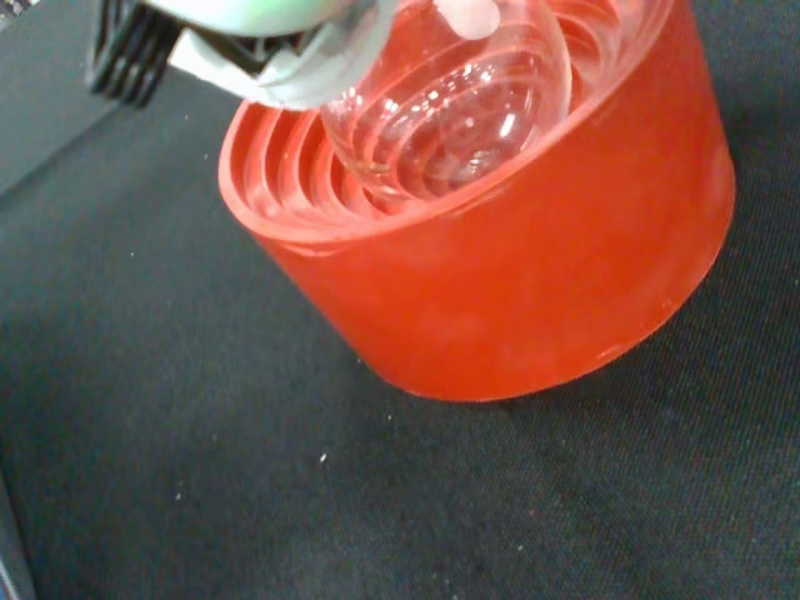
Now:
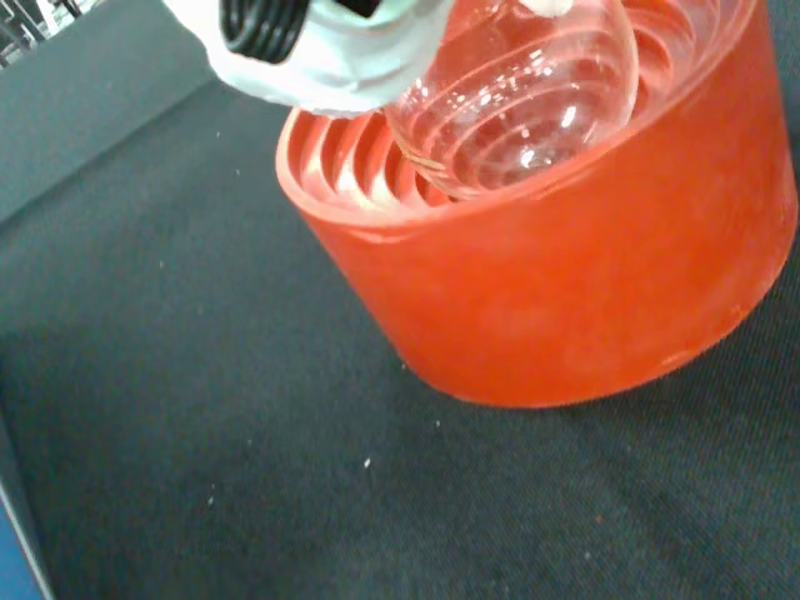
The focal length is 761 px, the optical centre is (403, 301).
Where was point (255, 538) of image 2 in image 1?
[219, 532]
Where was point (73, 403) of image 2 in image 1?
[50, 397]
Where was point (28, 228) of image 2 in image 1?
[6, 216]
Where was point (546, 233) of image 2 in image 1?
[469, 246]
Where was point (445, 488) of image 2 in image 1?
[394, 482]
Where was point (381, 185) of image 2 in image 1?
[327, 189]
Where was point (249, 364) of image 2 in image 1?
[215, 357]
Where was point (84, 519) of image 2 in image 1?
[62, 514]
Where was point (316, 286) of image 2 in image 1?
[279, 277]
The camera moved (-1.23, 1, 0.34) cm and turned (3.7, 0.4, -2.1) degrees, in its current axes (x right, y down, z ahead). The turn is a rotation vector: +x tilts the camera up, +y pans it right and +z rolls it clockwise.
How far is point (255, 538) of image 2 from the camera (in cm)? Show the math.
Same point in image 1: (219, 532)
Lens distortion: small
With the camera's turn undone = (219, 532) rotated by (-3.7, -0.4, 2.1) degrees = (200, 580)
Disparity in x = 200 - 255 = -55 px
Pixels from centre = 200 - 403 = -203 px
Depth = (focal length * move right - pixels from centre * move ahead) / disparity = (761 * (-1.23) - (-203) * 0.34) / (-55) = (-936.03 - (-69.02)) / (-55) = -867.01 / (-55) = 15.8 cm
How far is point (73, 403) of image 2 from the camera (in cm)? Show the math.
Same point in image 1: (50, 397)
Lens distortion: small
With the camera's turn undone = (50, 397) rotated by (-3.7, -0.4, 2.1) degrees = (36, 434)
Disparity in x = 36 - 73 = -37 px
Pixels from centre = 36 - 403 = -367 px
Depth = (focal length * move right - pixels from centre * move ahead) / disparity = (761 * (-1.23) - (-367) * 0.34) / (-37) = (-936.03 - (-124.78)) / (-37) = -811.25 / (-37) = 21.9 cm
